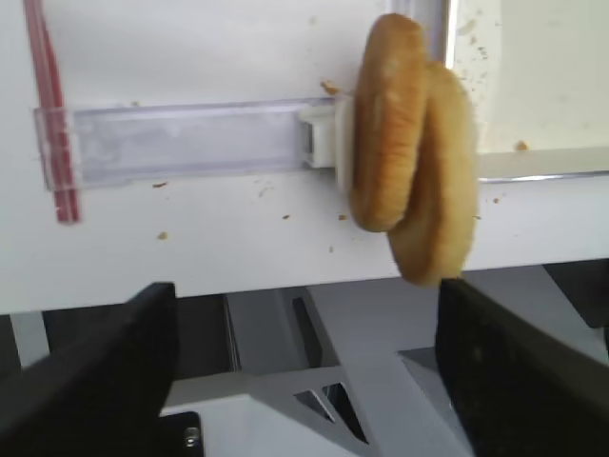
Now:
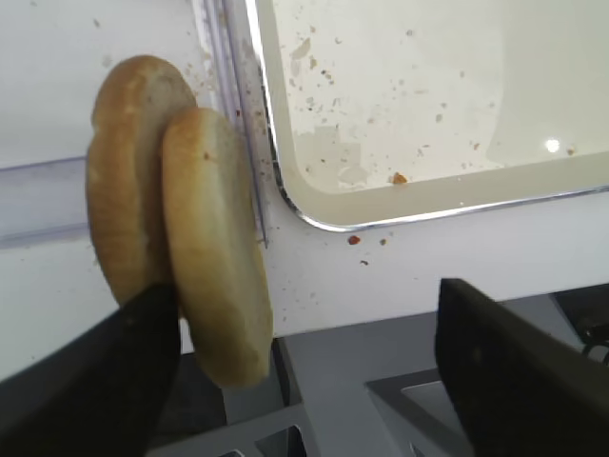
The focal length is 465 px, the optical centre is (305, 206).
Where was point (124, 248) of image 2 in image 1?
[406, 155]
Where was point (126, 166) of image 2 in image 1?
[420, 91]
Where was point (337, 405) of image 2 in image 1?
[375, 367]
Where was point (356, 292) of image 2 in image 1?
hidden
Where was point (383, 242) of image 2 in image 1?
[496, 201]
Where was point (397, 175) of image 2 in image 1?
[520, 143]
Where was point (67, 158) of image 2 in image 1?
[258, 99]
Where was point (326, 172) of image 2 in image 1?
hidden
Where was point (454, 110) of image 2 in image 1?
[576, 94]
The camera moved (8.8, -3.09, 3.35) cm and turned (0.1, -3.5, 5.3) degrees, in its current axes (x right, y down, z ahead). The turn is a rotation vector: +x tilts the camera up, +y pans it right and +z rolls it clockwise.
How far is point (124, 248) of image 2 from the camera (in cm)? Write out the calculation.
Match in image 1: (406, 155)
Lens distortion: small
Without the rotation = (406, 155) rotated by (-0.1, 3.5, -5.3) degrees = (431, 144)
Parallax in x = 431 − 124 = 307 px
Pixels from centre = 431 − 305 = 126 px
Depth = (focal length × move right − pixels from centre × move ahead) / parallax = (465 × 8.8 − 126 × 3.35) / 307 = (4092 − 422.1) / 307 = 3669.9 / 307 = 12.0 cm
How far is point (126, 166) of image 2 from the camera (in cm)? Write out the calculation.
Match in image 1: (420, 91)
Lens distortion: small
Without the rotation = (420, 91) rotated by (-0.1, 3.5, -5.3) degrees = (439, 78)
Parallax in x = 439 − 126 = 313 px
Pixels from centre = 439 − 305 = 134 px
Depth = (focal length × move right − pixels from centre × move ahead) / parallax = (465 × 8.8 − 134 × 3.35) / 313 = (4092 − 448.9) / 313 = 3643.1 / 313 = 11.6 cm
